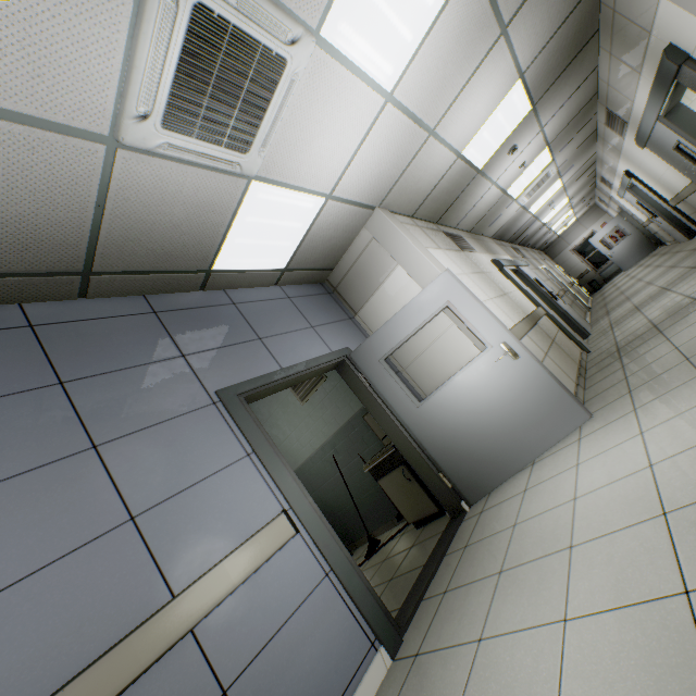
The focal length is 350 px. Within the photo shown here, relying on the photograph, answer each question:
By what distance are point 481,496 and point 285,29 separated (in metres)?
4.03

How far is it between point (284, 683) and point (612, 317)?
867 centimetres

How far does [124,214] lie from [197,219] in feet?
1.73

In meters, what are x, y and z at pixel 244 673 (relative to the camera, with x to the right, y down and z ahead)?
(-0.53, 1.67, 1.79)

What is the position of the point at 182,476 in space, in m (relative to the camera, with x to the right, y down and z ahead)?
(-1.06, 0.83, 2.23)

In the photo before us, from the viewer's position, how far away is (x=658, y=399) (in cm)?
273

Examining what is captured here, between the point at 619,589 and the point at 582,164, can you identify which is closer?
the point at 619,589

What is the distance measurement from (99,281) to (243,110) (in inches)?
63.8

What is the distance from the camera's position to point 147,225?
2514 mm

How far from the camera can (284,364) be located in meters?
3.45

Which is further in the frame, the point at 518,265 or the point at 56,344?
the point at 518,265

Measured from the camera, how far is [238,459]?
2.53m

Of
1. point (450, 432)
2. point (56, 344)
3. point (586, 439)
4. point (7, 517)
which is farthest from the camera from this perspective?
point (450, 432)

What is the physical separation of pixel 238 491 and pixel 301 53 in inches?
113

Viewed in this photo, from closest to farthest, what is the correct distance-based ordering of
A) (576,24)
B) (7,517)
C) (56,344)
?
(7,517)
(56,344)
(576,24)

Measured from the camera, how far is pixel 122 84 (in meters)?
1.80

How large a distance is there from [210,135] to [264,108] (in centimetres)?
41

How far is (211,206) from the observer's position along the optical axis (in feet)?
8.98

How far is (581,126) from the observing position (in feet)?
22.5

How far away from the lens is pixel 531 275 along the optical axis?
8.29 metres

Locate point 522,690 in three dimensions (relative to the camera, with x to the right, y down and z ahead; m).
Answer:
(0.70, 1.38, 1.40)

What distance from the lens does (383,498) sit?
16.9ft

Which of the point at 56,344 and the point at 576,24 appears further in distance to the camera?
the point at 576,24
